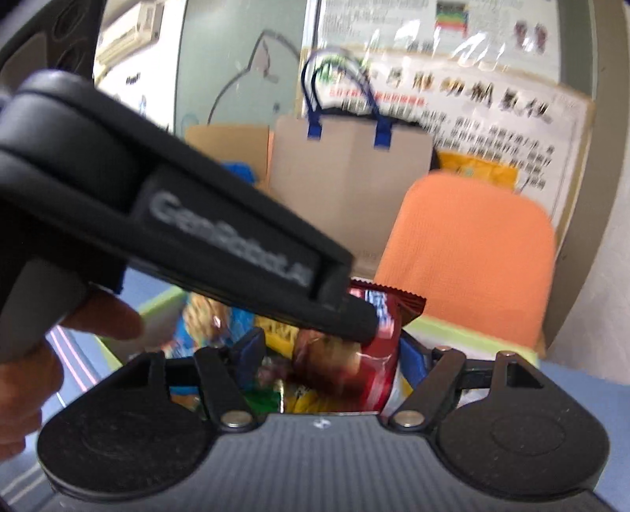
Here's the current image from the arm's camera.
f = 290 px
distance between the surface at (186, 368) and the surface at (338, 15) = 43.3 in
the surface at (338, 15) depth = 29.1 in
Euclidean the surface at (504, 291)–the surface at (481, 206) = 7.0 in
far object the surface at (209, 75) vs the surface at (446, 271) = the surface at (209, 75)
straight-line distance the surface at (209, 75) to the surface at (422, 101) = 39.4 in
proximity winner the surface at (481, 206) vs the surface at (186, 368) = the surface at (186, 368)
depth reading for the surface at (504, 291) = 20.3 in
